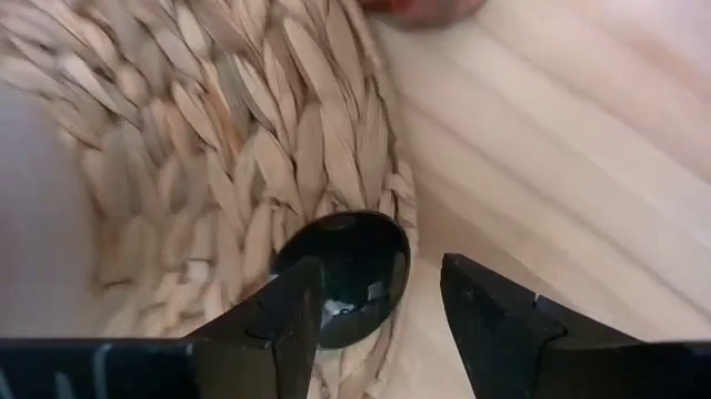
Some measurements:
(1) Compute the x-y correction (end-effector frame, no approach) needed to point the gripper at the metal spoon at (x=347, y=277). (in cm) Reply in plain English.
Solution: For the TCP to aim directly at the metal spoon at (x=347, y=277), the required in-plane correction is 1.2 centimetres left and 1.5 centimetres down.
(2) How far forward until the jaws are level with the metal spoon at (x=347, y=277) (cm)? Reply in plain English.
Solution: The forward distance from the fingertips along the approach axis to the metal spoon at (x=347, y=277) is 1.5 centimetres.
